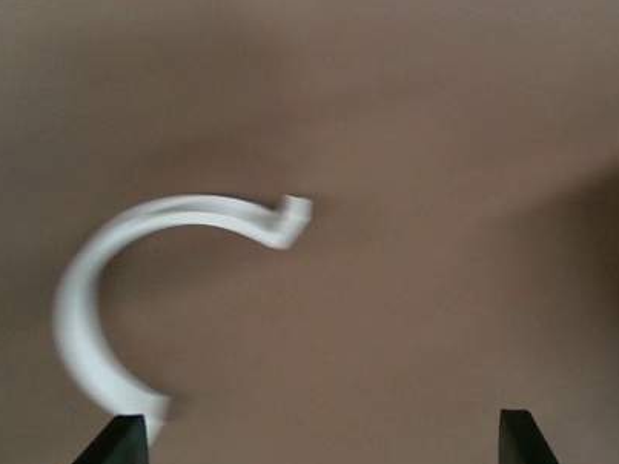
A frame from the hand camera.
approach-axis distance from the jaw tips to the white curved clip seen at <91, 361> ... 20 cm.
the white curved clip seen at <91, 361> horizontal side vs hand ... Left.
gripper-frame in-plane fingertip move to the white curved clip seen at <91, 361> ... Left by 16 cm; down by 6 cm.
